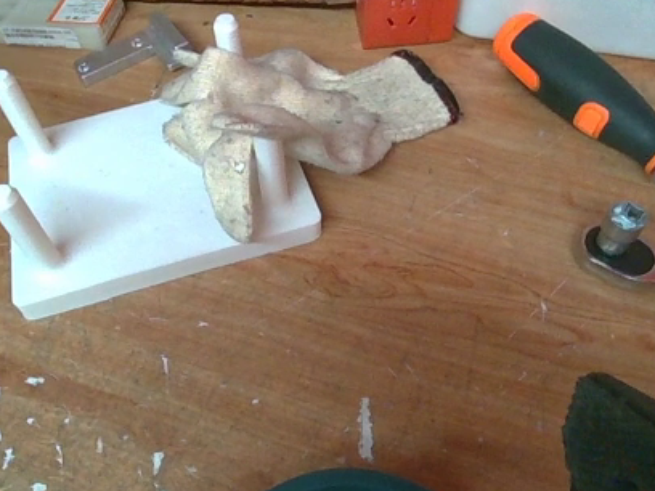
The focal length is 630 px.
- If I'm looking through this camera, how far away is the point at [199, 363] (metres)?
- Somewhere near 0.295 m.
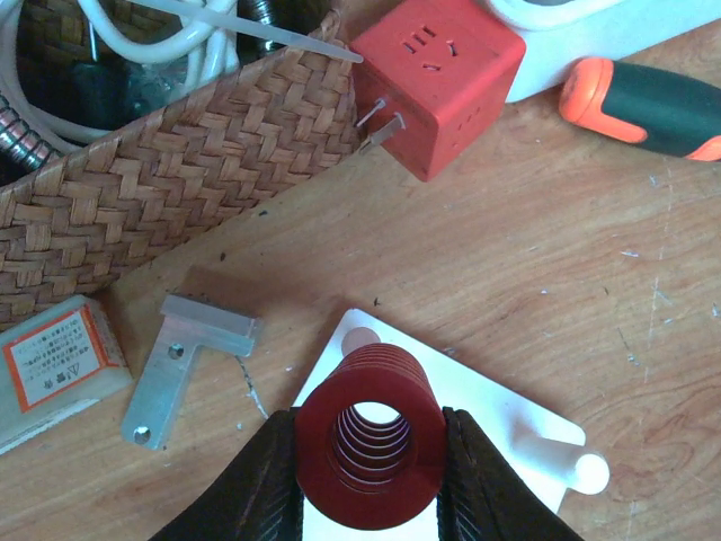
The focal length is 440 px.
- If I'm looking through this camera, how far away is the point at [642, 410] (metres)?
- Somewhere near 0.206 m.
